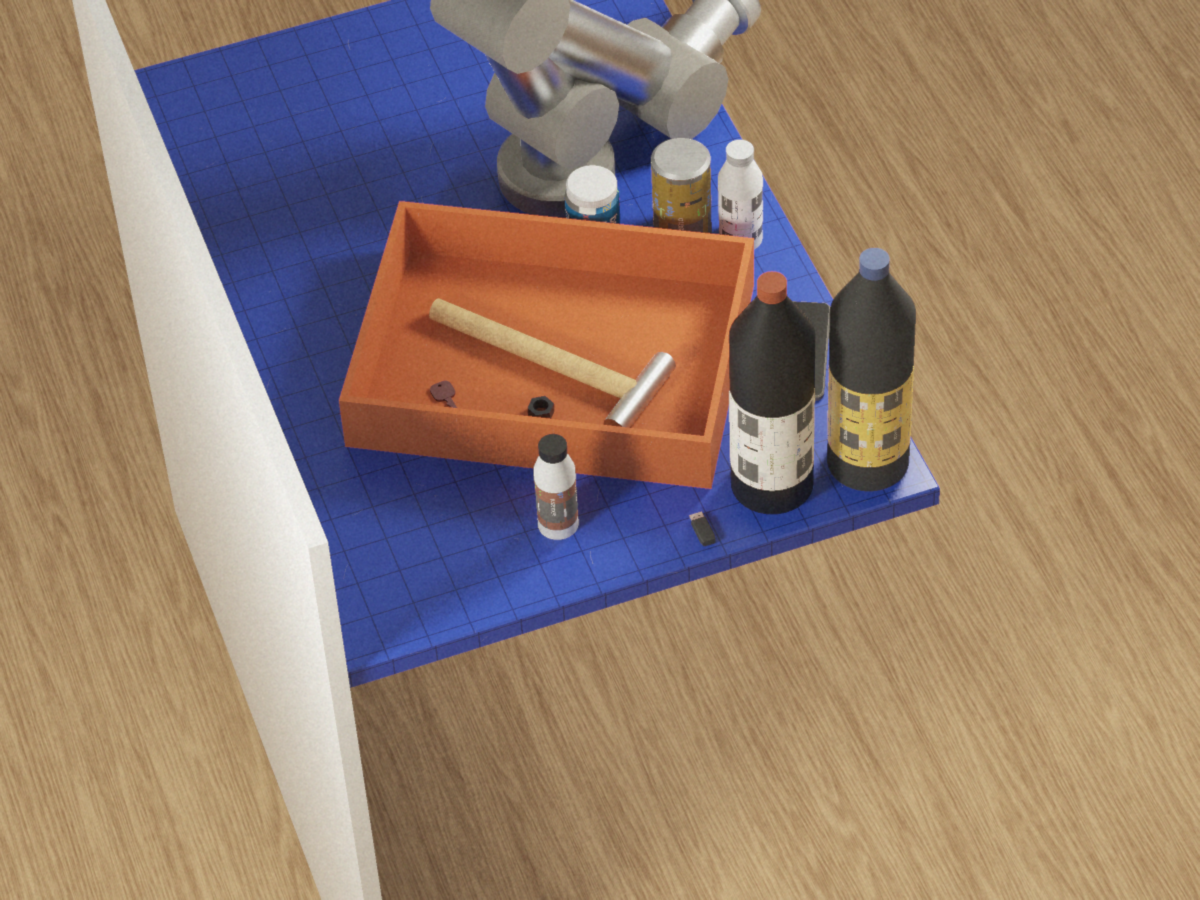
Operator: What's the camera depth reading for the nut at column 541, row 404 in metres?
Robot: 3.84 metres
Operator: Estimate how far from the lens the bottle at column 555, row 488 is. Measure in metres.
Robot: 3.66 metres
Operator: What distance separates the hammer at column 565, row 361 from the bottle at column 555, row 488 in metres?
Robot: 0.23 metres
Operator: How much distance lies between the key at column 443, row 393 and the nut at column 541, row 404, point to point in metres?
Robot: 0.11 metres
